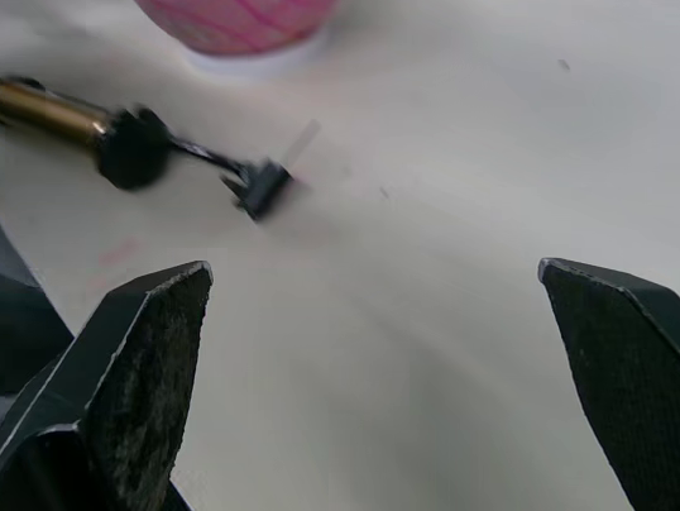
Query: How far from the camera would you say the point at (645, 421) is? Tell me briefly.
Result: Around 7.0 cm.
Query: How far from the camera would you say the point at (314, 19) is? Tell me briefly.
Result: Around 33.4 cm.
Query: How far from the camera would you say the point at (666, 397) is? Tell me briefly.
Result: Around 6.6 cm.
